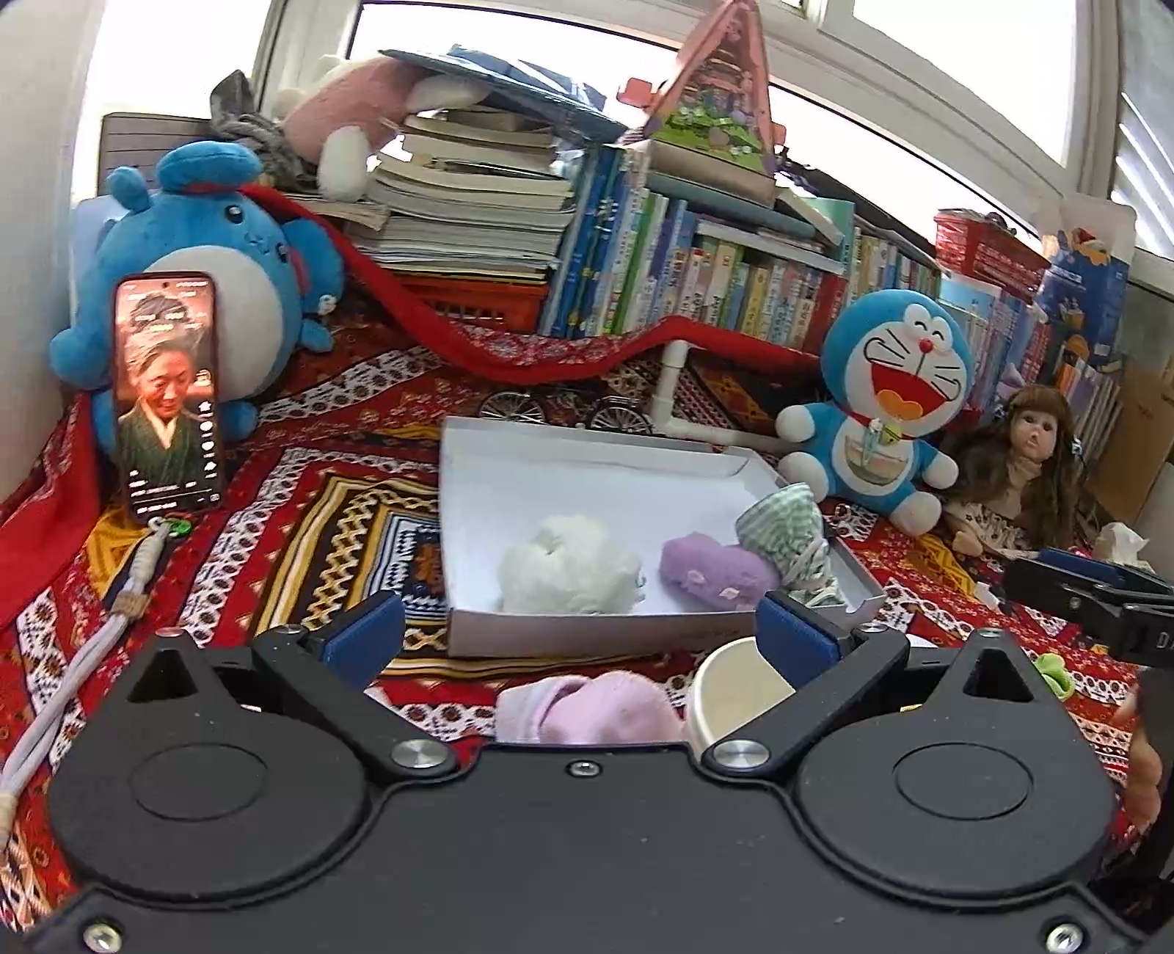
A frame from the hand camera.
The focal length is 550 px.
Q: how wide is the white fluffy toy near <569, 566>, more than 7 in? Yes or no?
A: No.
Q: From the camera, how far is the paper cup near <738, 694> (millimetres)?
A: About 181 mm.
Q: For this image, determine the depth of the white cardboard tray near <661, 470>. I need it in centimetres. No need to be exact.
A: About 51 cm.
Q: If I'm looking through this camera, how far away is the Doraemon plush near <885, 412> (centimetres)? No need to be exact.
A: About 48 cm.
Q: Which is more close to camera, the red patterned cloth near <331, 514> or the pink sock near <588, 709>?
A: The pink sock.
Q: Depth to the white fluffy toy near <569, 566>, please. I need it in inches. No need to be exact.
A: About 12 in.
